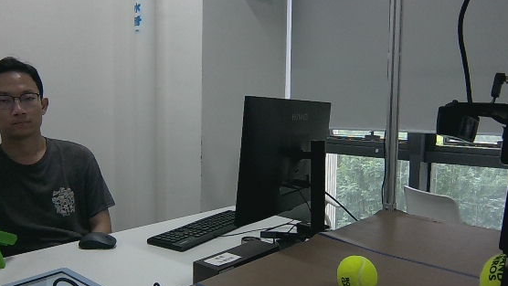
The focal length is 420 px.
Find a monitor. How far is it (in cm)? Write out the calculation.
Position in the image: (285, 131)
Endpoints: (280, 214), (289, 98)
Apparent size = √((289 − 280)² + (214 − 98)²) = 116 px
Real size ≈ 32.0 cm
Depth = focal length × real size / apparent size = 420 × 32.0 / 116 = 115.9 cm
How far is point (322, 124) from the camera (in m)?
1.341
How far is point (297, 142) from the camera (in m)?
1.211
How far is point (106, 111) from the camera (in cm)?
251.9
